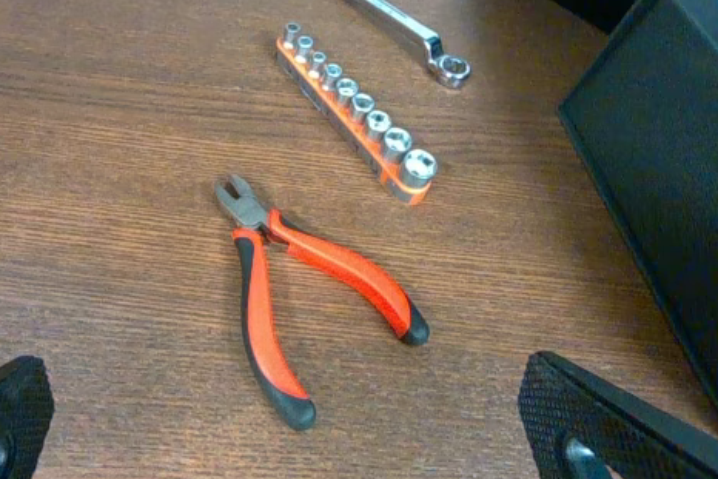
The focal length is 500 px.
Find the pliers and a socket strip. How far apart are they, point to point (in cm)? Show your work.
Pliers: at (262, 224), depth ≈ 21.5 cm
Socket strip: at (402, 165), depth ≈ 23.1 cm
Gap across the image ≈ 6.9 cm
Depth gap = 23.1 - 21.5 = 1.6 cm
Straight-line distance = √(gap across the image² + depth gap²) = √(6.9² + 1.6²) = 7.1 cm
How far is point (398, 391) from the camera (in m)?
0.195
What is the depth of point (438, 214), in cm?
24.2
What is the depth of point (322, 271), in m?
0.219
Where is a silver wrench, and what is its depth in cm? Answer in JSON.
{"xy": [447, 66], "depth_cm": 28.9}
